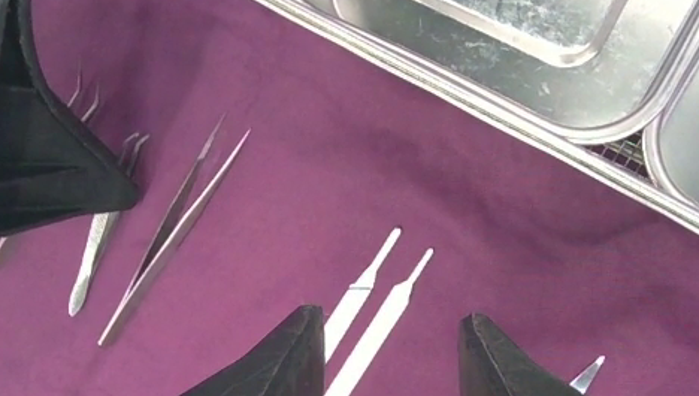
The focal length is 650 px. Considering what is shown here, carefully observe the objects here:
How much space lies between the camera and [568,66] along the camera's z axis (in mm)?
260

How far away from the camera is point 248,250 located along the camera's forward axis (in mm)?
308

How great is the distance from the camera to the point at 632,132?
8.24 inches

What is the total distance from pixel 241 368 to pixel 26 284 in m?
0.286

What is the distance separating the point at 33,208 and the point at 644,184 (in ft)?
0.793

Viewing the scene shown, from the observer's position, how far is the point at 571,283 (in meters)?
0.258

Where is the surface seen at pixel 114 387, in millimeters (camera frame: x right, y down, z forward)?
(-118, 96, 327)

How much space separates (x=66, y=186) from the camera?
0.290 metres

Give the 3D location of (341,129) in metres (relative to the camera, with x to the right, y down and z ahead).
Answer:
(-0.003, -0.030, 0.295)

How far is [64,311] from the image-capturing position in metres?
0.339

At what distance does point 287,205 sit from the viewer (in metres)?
0.302

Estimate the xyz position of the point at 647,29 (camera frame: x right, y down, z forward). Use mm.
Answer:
(117, -66, 250)

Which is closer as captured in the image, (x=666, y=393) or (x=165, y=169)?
(x=666, y=393)

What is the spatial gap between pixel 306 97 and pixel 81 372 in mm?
182

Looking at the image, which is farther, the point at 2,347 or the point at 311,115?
the point at 2,347

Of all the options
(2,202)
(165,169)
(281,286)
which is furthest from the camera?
(165,169)

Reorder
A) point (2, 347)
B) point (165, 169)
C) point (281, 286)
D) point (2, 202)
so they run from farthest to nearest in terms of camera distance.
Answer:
point (2, 347)
point (165, 169)
point (281, 286)
point (2, 202)

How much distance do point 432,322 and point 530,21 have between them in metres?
0.132

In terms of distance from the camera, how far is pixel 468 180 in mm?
276

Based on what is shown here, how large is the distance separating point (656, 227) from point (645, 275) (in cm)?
2.0

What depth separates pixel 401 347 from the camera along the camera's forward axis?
28.1cm

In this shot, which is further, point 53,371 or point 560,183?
point 53,371

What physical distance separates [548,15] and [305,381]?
0.204 metres
